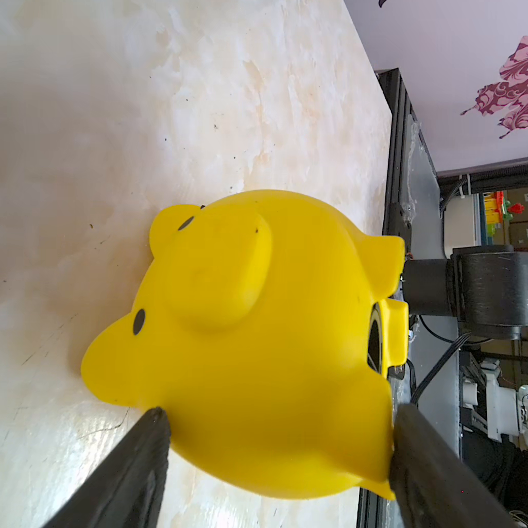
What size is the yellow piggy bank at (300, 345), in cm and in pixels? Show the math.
True size ≈ 13.6 cm
Edges: (107, 328), (405, 355)
Size in pixels = √((405 − 107)² + (355 − 328)²) = 299 px
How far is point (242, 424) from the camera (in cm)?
9.3
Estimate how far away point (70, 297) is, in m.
0.13
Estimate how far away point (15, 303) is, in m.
0.11
